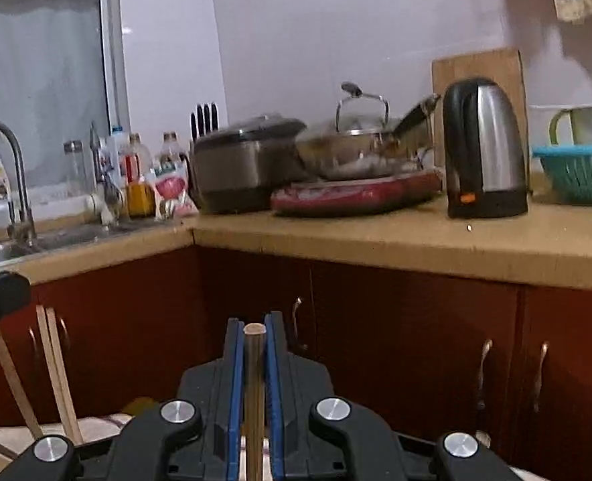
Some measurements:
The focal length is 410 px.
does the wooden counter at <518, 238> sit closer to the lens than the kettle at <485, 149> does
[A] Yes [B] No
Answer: A
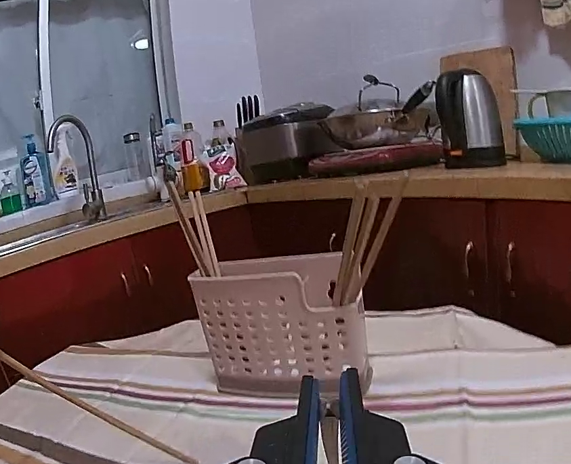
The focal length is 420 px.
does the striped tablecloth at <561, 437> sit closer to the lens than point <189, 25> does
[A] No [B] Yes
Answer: B
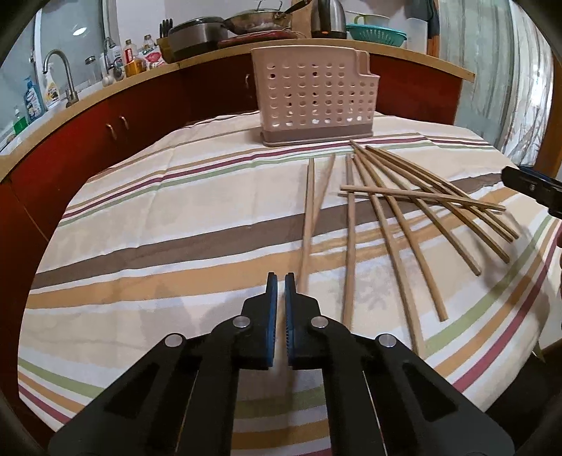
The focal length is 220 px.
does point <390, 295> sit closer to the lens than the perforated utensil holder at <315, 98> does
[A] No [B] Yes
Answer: B
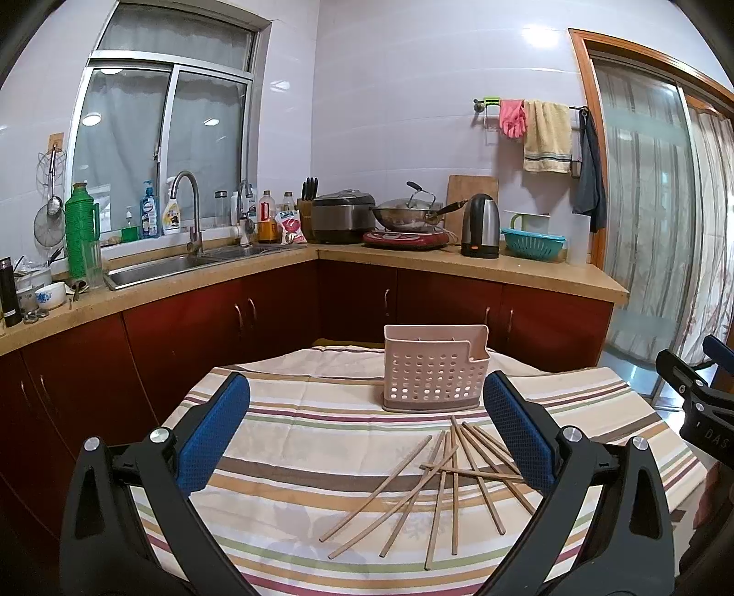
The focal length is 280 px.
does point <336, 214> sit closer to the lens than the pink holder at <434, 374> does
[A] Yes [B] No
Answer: B
